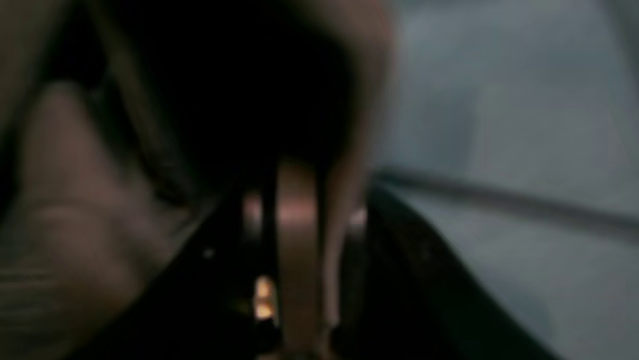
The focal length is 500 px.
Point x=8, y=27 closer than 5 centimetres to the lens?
no
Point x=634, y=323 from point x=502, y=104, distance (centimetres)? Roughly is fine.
That's roughly 7 centimetres.
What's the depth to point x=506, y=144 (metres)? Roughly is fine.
The depth is 0.12 metres.
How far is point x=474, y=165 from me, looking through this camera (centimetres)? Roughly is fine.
The depth is 12 centimetres.
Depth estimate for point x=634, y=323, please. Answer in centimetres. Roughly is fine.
Approximately 13 centimetres.
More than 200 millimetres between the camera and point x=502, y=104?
no
